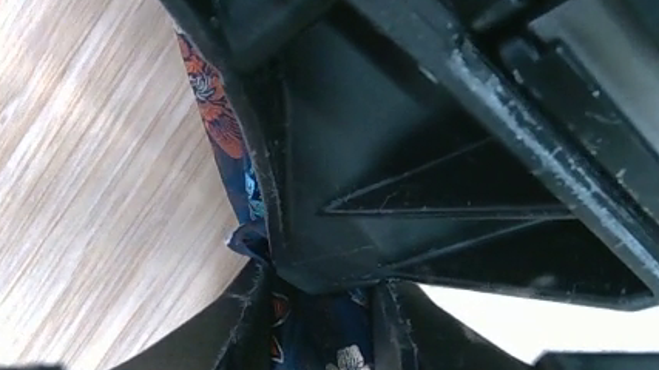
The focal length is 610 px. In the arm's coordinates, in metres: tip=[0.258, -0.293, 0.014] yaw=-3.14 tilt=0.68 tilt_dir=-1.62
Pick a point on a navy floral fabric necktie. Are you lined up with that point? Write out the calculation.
Navy floral fabric necktie: at (323, 333)
Where the gripper would land, going straight down: (325, 256)
Gap right in the image: about -0.002 m
Gap up in the image: about -0.011 m
Image right, in the arm's axes = (cos(yaw), sin(yaw)) = (cos(-3.14), sin(-3.14)) = (-1.000, -0.002)
Image up, in the arm's axes = (-sin(yaw), cos(yaw)) = (0.002, -1.000)
Move = gap right * image right + gap up * image up = -0.002 * (-1.000, -0.002) + (-0.011) * (0.002, -1.000) = (0.002, 0.011) m
Goal = tip + move = (0.258, -0.293) + (0.002, 0.011) = (0.260, -0.282) m
Length of the move = sqrt(0.002^2 + 0.011^2) = 0.011 m
Lined up (within 0.02 m)? 0.011 < 0.02, so yes
